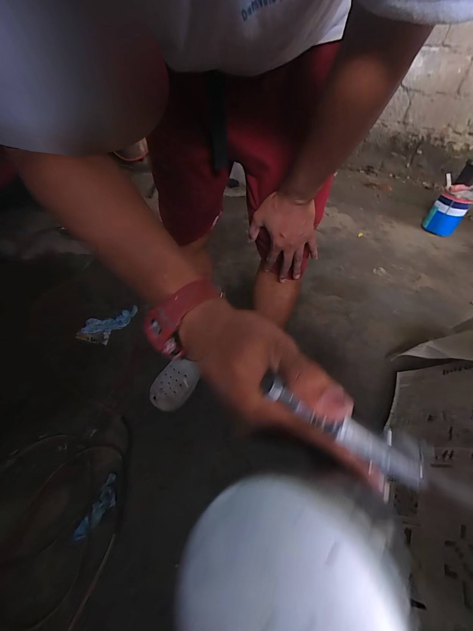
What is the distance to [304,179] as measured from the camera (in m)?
0.421

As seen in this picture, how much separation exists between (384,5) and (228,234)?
1404 millimetres

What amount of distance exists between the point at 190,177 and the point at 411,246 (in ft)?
4.627

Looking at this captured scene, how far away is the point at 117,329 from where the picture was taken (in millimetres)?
1019

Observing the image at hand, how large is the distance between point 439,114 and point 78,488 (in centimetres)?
289.6

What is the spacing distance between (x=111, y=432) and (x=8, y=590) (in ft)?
1.056

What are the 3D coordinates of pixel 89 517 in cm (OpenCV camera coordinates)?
(-33.0, 45.5, 61.3)

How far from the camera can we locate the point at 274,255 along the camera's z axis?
1.815 feet

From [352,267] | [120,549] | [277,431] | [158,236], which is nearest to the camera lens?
[277,431]

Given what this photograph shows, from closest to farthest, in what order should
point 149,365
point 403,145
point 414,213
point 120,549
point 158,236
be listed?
point 158,236
point 120,549
point 149,365
point 414,213
point 403,145

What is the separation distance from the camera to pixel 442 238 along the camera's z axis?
1.541 m

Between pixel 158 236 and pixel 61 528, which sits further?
pixel 61 528

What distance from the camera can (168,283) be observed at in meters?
0.235

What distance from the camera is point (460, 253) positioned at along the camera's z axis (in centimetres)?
143.4

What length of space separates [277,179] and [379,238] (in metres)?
1.288

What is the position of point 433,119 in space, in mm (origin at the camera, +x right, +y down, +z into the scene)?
(1422, -1419, 1968)

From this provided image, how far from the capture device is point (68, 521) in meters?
0.616

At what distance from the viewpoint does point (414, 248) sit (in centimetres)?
145.4

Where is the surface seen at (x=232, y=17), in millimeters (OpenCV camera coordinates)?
(-3, -244, 223)

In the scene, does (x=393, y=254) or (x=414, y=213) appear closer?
(x=393, y=254)

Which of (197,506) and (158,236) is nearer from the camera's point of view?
(158,236)

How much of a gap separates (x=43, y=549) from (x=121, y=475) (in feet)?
0.612

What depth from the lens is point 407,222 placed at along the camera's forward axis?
171.4 centimetres
